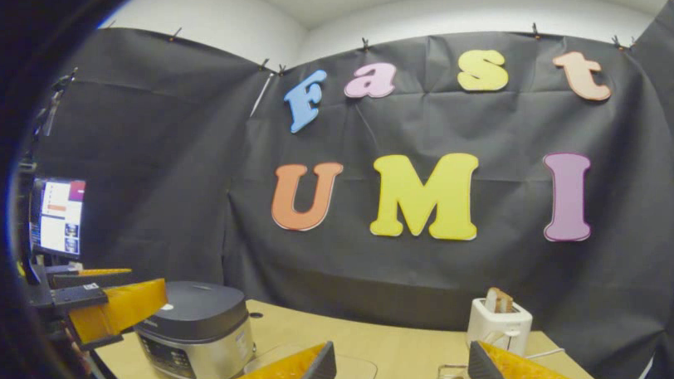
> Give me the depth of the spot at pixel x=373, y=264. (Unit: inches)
34.0 inches
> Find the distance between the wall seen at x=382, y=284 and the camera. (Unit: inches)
32.7 inches
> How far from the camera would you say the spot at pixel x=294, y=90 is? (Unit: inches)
53.3 inches
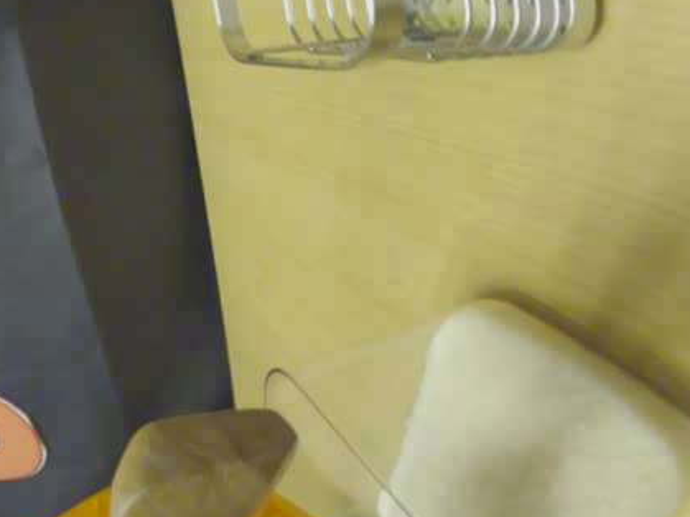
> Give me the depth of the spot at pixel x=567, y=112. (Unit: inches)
9.5 inches
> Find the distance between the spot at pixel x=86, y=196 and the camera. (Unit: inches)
22.4 inches
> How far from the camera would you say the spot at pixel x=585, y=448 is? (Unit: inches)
8.4 inches
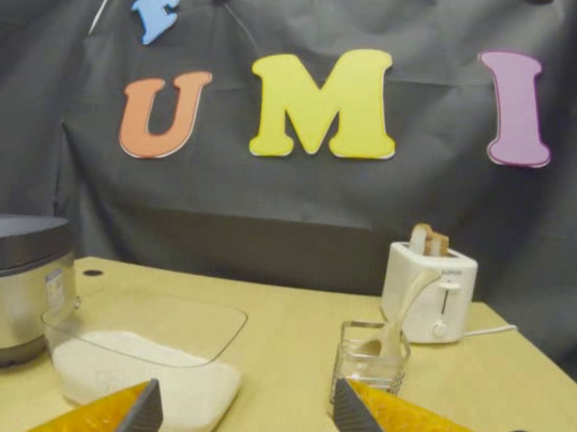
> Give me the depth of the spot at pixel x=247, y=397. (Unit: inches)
14.2 inches
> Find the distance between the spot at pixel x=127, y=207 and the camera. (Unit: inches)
39.5 inches
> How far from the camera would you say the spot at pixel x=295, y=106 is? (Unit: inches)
33.2 inches
